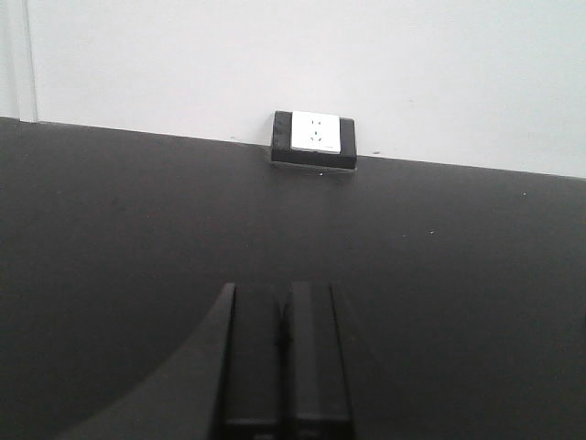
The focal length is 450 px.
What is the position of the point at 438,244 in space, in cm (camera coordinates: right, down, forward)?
(19.0, 5.4, 55.7)

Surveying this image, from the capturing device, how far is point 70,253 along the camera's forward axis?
43.7 cm

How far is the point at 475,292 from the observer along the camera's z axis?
465 millimetres

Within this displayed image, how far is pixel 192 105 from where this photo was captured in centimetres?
81.2

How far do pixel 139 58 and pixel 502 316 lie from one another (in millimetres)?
668

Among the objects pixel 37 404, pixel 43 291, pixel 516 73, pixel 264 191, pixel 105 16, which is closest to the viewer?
pixel 37 404

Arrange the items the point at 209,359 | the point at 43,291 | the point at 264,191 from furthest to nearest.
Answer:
the point at 264,191 → the point at 43,291 → the point at 209,359

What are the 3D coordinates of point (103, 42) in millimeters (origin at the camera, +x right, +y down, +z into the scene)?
(-301, -264, 762)

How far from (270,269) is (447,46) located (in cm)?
55.2

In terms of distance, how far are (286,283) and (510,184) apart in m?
0.549

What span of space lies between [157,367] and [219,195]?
313 millimetres

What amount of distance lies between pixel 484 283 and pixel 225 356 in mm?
459

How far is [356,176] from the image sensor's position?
74.7 centimetres

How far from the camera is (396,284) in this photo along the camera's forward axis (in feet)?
1.510

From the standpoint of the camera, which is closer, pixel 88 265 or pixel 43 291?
pixel 43 291

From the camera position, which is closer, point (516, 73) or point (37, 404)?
point (37, 404)

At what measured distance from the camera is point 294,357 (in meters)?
0.088

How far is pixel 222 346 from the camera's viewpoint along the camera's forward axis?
0.089 m

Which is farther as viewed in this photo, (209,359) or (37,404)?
(37,404)

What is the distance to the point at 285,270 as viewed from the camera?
0.458 meters

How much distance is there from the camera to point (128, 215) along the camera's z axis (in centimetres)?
52.3

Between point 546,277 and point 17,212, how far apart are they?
591 mm

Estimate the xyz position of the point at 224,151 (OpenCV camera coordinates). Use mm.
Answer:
(-101, -84, 781)
